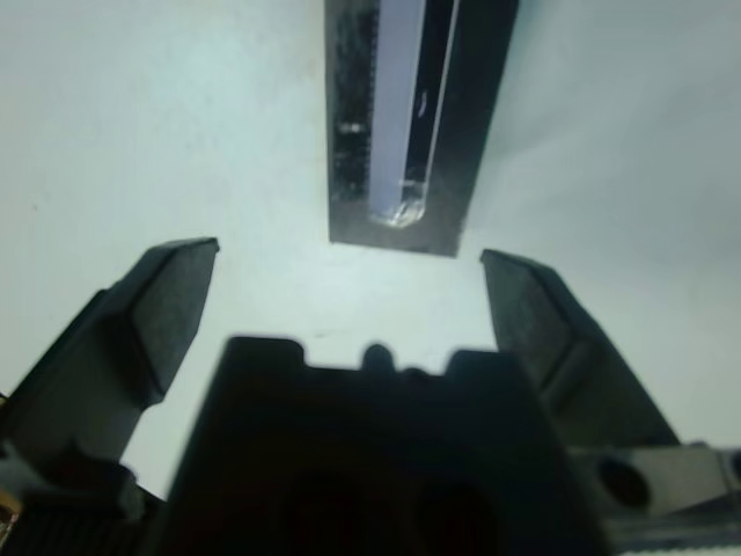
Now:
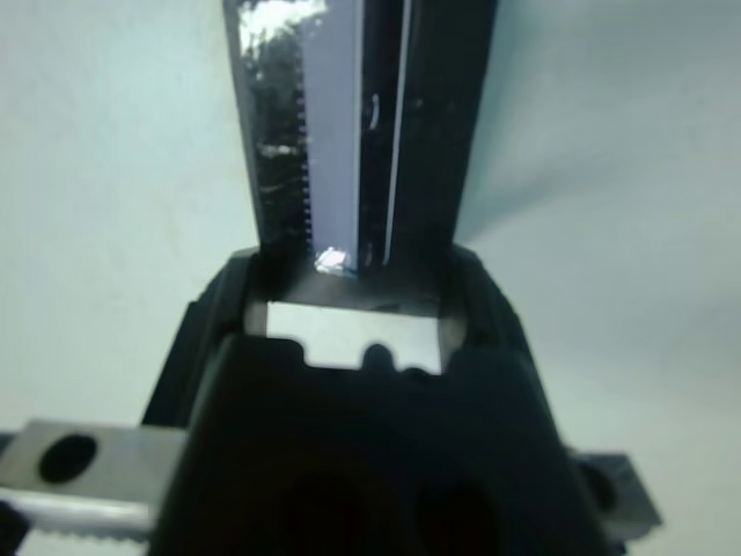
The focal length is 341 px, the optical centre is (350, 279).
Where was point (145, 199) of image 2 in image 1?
[258, 192]
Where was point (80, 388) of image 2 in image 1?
[213, 335]
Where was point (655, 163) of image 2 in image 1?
[649, 122]
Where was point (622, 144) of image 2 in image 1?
[617, 110]
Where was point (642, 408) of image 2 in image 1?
[675, 337]
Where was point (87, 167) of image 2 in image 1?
[219, 173]
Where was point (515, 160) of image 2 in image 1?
[528, 133]
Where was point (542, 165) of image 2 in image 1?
[551, 134]
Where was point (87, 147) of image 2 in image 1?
[219, 160]
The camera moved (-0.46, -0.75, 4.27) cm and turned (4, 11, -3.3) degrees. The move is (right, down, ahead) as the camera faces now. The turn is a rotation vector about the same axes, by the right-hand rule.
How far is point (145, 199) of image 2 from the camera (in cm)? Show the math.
In image 1: (258, 192)
Lens distortion: small
Without the rotation = (258, 192) rotated by (-4, -11, 3.3) degrees = (190, 204)
Parallax in x = 190 - 145 = 45 px
Pixels from centre = 190 - 350 = -160 px
Depth = (focal length × move right - pixels from centre × move ahead) / parallax = (341 × (-0.46) - (-160) × 4.27) / 45 = (-156.86 - (-683.2)) / 45 = 526.34 / 45 = 11.7 cm
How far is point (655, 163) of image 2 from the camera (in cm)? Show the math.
In image 1: (649, 122)
Lens distortion: small
Without the rotation = (649, 122) rotated by (-4, -11, 3.3) degrees = (550, 181)
Parallax in x = 550 - 655 = -105 px
Pixels from centre = 550 - 350 = 200 px
Depth = (focal length × move right - pixels from centre × move ahead) / parallax = (341 × (-0.46) - 200 × 4.27) / (-105) = (-156.86 - 854) / (-105) = -1010.86 / (-105) = 9.6 cm
